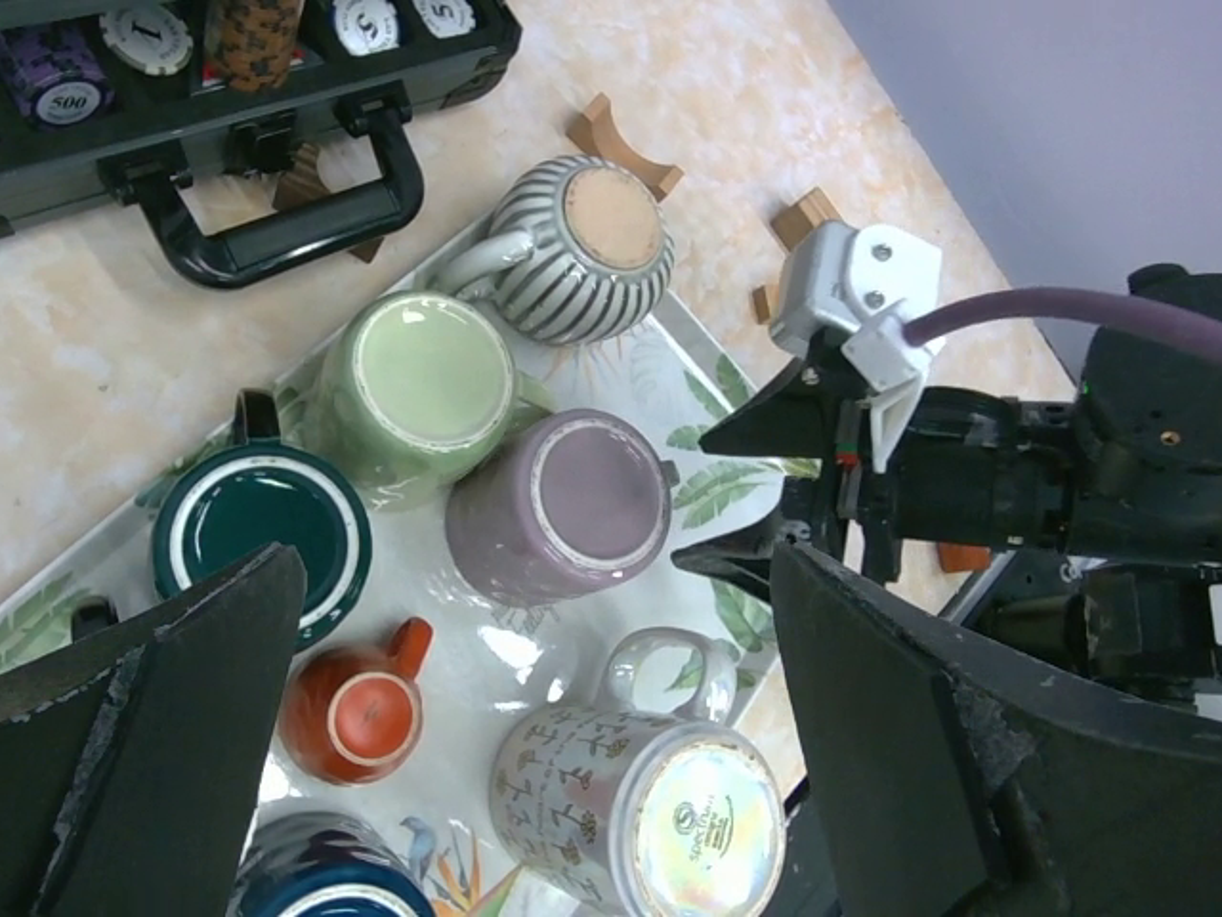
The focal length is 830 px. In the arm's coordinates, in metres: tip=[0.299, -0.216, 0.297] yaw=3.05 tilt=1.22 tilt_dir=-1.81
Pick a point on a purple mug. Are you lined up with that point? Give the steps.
Purple mug: pixel (571, 501)
Where the gripper would land if lowered straight down: (318, 659)
Offset right in the image ≈ 0.097 m
Offset up in the image ≈ 0.069 m
Image right, in the arm's axes = (cos(yaw), sin(yaw)) = (cos(3.05), sin(3.05)) = (-0.996, 0.091)
Image up, in the arm's axes = (-sin(yaw), cos(yaw)) = (-0.091, -0.996)
Move = offset right × image right + offset up × image up = 0.097 × (-0.996, 0.091) + 0.069 × (-0.091, -0.996) = (-0.103, -0.060) m
New position = tip + move = (0.299, -0.216) + (-0.103, -0.060) = (0.196, -0.276) m
Length of the move = √((-0.103)² + (-0.060)²) = 0.119 m
Lined up (within 0.02 m)? 0.119 ≥ 0.02, so no
